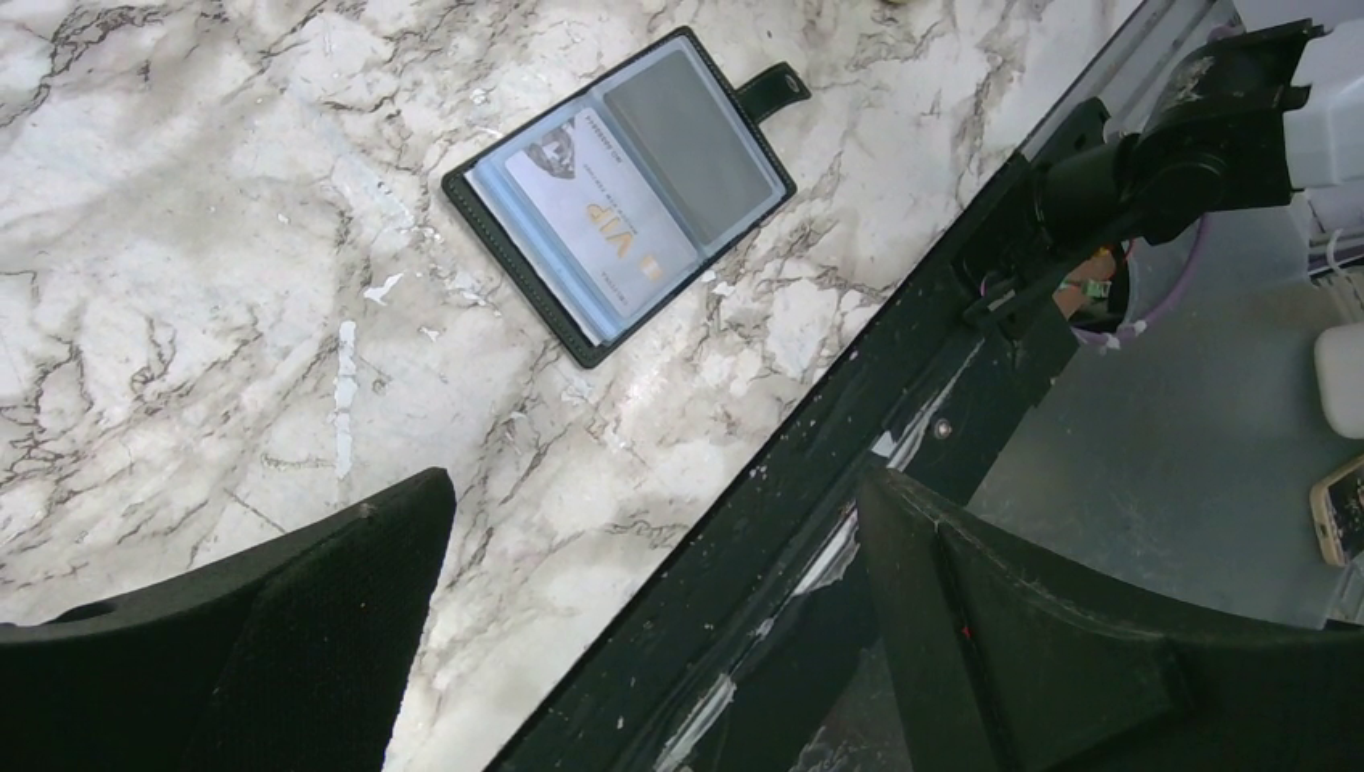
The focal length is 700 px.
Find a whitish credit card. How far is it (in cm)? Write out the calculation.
Location: (575, 172)
Edge pixels: (546, 133), (661, 290)
Span in the image = sqrt((661 - 546)^2 + (290 - 133)^2) = 195 px
Physical span: about 8.6 cm
Distance from the camera = focal length * physical span / span in the image = 700 * 8.6 / 195 = 30.9 cm
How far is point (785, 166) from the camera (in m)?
0.381
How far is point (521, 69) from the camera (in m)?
0.319
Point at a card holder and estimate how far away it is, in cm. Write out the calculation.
Location: (628, 185)
Edge pixels: (584, 88), (717, 257)
Span in the image = sqrt((717 - 584)^2 + (257 - 88)^2) = 215 px
Physical span: about 10.0 cm
Distance from the camera = focal length * physical span / span in the image = 700 * 10.0 / 215 = 32.6 cm
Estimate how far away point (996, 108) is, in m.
0.460
